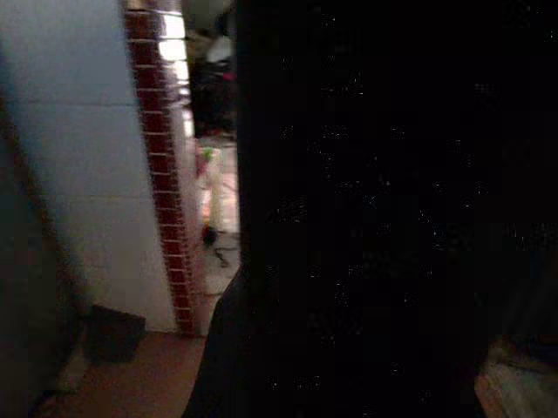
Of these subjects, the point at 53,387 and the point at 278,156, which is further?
the point at 53,387

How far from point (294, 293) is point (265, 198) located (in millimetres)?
23

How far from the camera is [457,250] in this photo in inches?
2.82

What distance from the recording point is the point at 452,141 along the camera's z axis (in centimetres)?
6.4

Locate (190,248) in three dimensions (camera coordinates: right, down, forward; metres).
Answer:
(-0.221, 0.109, 0.879)

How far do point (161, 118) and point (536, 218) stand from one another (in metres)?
0.725

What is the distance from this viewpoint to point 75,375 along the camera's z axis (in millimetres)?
887

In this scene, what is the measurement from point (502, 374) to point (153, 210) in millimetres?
1003

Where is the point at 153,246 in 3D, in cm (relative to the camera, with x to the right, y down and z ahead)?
(-30.6, 10.0, 85.7)

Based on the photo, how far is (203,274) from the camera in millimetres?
1010

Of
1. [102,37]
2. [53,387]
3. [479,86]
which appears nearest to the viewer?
[479,86]

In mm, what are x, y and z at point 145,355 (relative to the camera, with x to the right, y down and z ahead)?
(-353, 397, 926)

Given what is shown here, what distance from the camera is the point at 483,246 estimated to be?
71mm

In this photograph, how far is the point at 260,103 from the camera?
0.076 m

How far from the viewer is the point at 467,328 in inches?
3.04

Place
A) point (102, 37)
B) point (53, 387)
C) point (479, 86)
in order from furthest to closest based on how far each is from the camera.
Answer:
1. point (53, 387)
2. point (102, 37)
3. point (479, 86)

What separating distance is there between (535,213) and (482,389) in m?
1.076

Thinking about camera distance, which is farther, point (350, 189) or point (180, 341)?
point (180, 341)

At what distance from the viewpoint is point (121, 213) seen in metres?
0.818

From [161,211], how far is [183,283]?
0.209m

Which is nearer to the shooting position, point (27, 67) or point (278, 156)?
point (278, 156)

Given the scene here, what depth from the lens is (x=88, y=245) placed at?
33.82 inches

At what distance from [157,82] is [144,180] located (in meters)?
0.217
